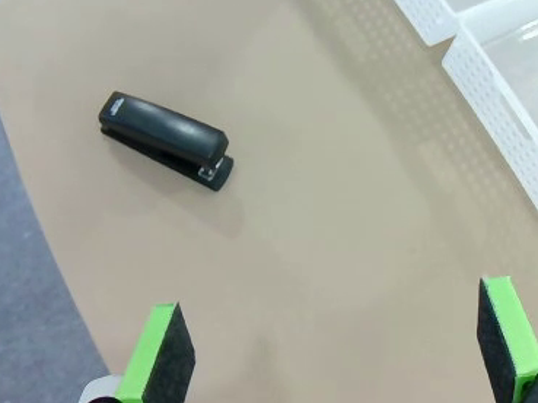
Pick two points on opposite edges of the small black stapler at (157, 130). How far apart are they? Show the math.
Physical size: about 12.1 cm
Edges: (104, 104), (231, 167)
Size in the image = sqrt((231 - 104)^2 + (167 - 104)^2) = 142 px
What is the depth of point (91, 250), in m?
0.417
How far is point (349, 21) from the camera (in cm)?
54.4
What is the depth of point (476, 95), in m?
0.510
